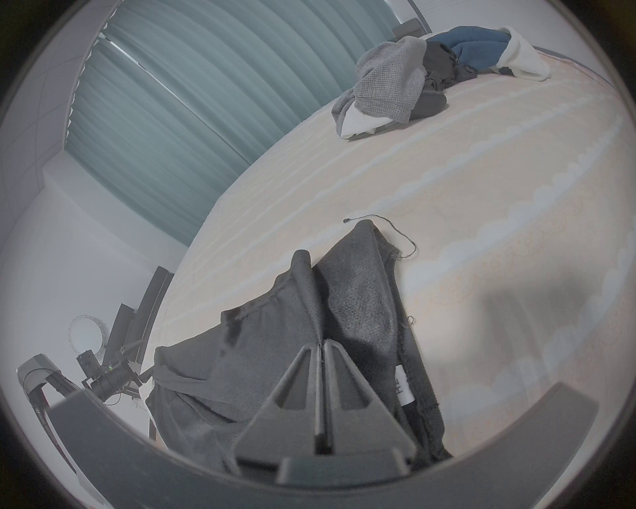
Question: Looking at this photo, what's the depth of the surface at 209,133 (millimetres)? A rough figure will do.
Answer: 1142 millimetres

Question: Would the surface at 383,214 be more than 200 millimetres from the camera in this shot?
Answer: No

Question: What's the camera depth reading for the surface at 213,146 (millimetres)? A rough figure will do.
Answer: 1239 millimetres

Question: The surface at 370,257 or the surface at 296,175, which one's closer?
Answer: The surface at 370,257

Question: What's the 3D distance the surface at 213,146 to the surface at 370,257 (millimetres)? A rough figure will do.
Answer: 1779 millimetres

